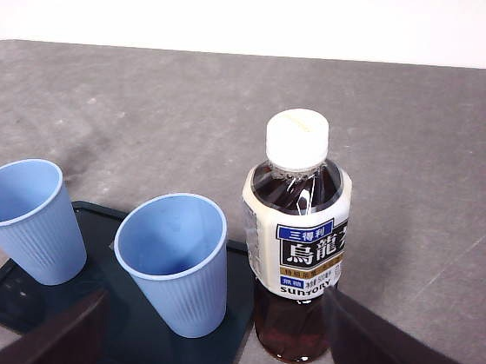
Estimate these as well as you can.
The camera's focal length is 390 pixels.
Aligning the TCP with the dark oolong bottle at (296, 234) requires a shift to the right.
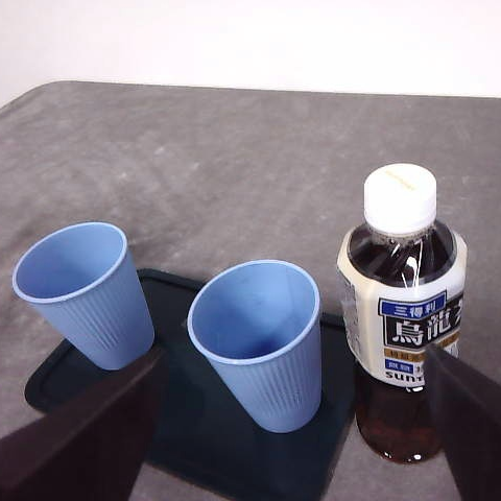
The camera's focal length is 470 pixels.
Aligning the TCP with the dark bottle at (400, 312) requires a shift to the right.
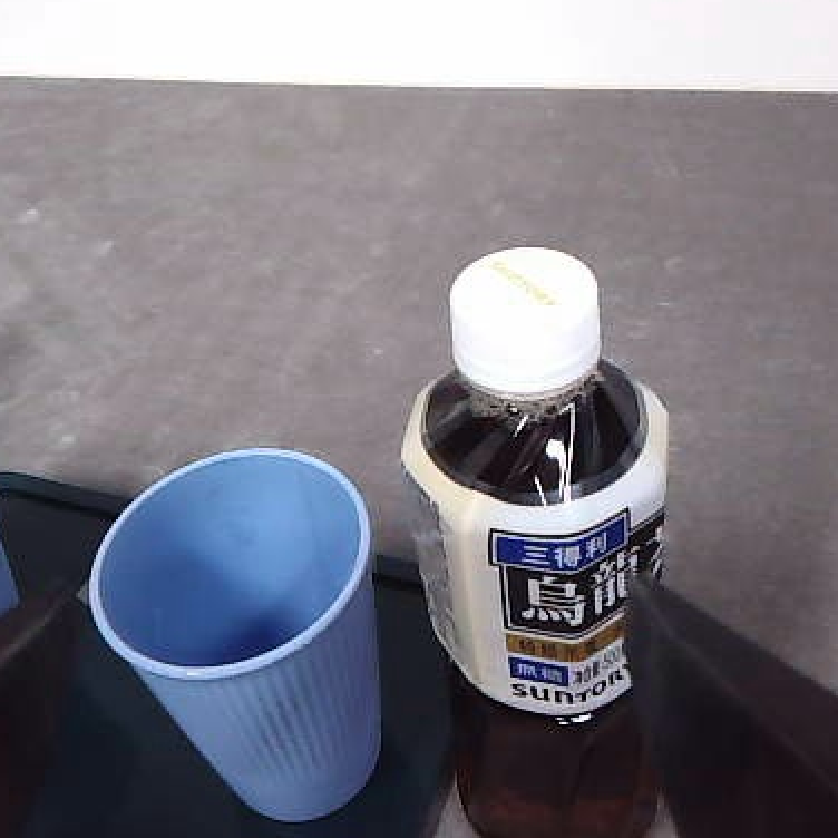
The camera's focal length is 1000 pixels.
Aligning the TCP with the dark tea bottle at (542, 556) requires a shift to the right.
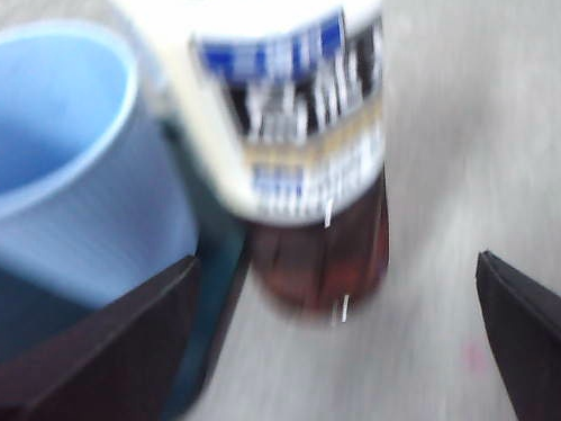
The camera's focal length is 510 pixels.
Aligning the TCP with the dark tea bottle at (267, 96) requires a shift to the left.
